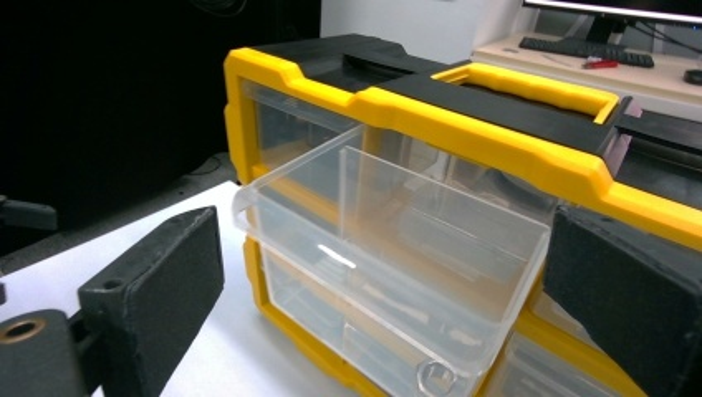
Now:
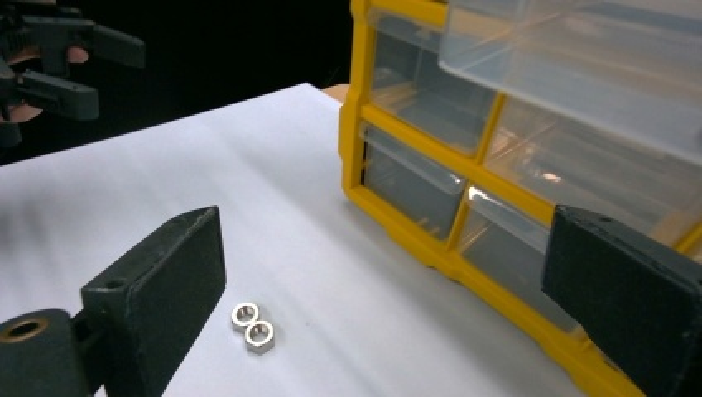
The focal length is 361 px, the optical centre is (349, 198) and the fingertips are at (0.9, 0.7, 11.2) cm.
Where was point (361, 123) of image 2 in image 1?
[261, 258]
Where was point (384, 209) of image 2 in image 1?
[290, 325]
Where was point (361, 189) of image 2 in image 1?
[269, 307]
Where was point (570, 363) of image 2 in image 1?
out of view
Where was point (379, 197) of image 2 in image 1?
[284, 315]
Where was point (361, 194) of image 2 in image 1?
[270, 311]
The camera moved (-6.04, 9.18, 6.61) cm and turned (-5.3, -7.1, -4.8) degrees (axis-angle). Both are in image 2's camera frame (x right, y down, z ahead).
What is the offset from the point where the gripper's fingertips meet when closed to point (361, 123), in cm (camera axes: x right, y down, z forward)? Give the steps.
In image 1: (261, 258)
Lens distortion: small
Corrected for the turn = (261, 258) rotated by (5.3, 7.1, 4.8) degrees = (305, 218)
Disparity in y = 218 - 123 = 95 px
Pixels from centre = 218 - 198 = 20 px
Depth = (focal length · move down - pixels from centre · move ahead) / disparity = (361 · 9.18 - 20 · 6.61) / 95 = (3313.98 - 132.2) / 95 = 3181.78 / 95 = 33.5 cm
Right of the camera = (x - centre x) · depth / focal length = (361 - 349) · 33.5 / 361 = 1.1 cm
Down from the camera = (y - centre y) · depth / focal length = (123 - 198) · 33.5 / 361 = -7.0 cm
From the fingertips = (right, down, depth) - fingertips = (1.1, -7.0, 33.5) - (0.9, 0.7, 11.2) = (0.2, -7.7, 22.3) cm
Would closing now pinch that exact spot? no
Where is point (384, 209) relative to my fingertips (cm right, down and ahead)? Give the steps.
In image 1: (290, 325)
Lens distortion: small
Corrected for the turn = (290, 325) rotated by (5.3, 7.1, 4.8) degrees = (328, 284)
Disparity in y = 284 - 209 = 75 px
Pixels from centre = 284 - 198 = 86 px
Depth = (focal length · move down - pixels from centre · move ahead) / disparity = (361 · 9.18 - 86 · 6.61) / 75 = (3313.98 - 568.46) / 75 = 2745.52 / 75 = 36.6 cm
Right of the camera = (x - centre x) · depth / focal length = (384 - 349) · 36.6 / 361 = 3.5 cm
Down from the camera = (y - centre y) · depth / focal length = (209 - 198) · 36.6 / 361 = 1.1 cm
From the fingertips = (right, down, depth) - fingertips = (3.5, 1.1, 36.6) - (0.9, 0.7, 11.2) = (2.6, 0.4, 25.4) cm
Would closing now pinch that exact spot? no
